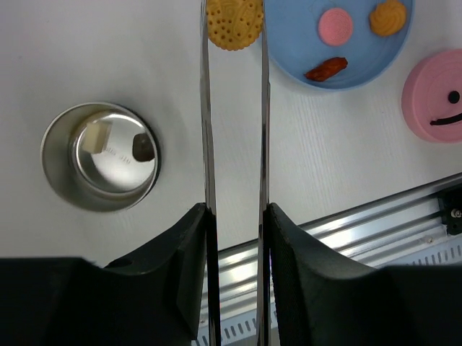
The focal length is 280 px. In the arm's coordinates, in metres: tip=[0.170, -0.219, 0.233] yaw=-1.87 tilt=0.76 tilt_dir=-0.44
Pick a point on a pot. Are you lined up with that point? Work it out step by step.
Pot: at (55, 169)
Going straight down, the gripper lands at: (216, 168)
Error right in the image ≈ -0.176 m
Error up in the image ≈ 0.006 m
Image right, in the arm's axes = (cos(yaw), sin(yaw)) = (cos(-1.87), sin(-1.87)) = (-0.295, -0.956)
Image up, in the arm's axes = (-sin(yaw), cos(yaw)) = (0.956, -0.295)
Move = error right × image right + error up × image up = -0.176 × (-0.295, -0.956) + 0.006 × (0.956, -0.295) = (0.058, 0.166) m
New position = tip + move = (0.170, -0.219) + (0.058, 0.166) = (0.228, -0.053) m
Distance to move = √(0.058² + 0.166²) = 0.176 m
Lined up (within 0.02 m)? 0.176 ≥ 0.02, so no
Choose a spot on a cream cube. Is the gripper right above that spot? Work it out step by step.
Cream cube: at (94, 137)
Going straight down, the gripper lands at: (216, 168)
Error right in the image ≈ -0.143 m
Error up in the image ≈ 0.042 m
Image right, in the arm's axes = (cos(yaw), sin(yaw)) = (cos(-1.87), sin(-1.87)) = (-0.295, -0.956)
Image up, in the arm's axes = (-sin(yaw), cos(yaw)) = (0.956, -0.295)
Move = error right × image right + error up × image up = -0.143 × (-0.295, -0.956) + 0.042 × (0.956, -0.295) = (0.082, 0.124) m
New position = tip + move = (0.170, -0.219) + (0.082, 0.124) = (0.252, -0.095) m
Distance to move = √(0.082² + 0.124²) = 0.149 m
Lined up (within 0.02 m)? 0.149 ≥ 0.02, so no
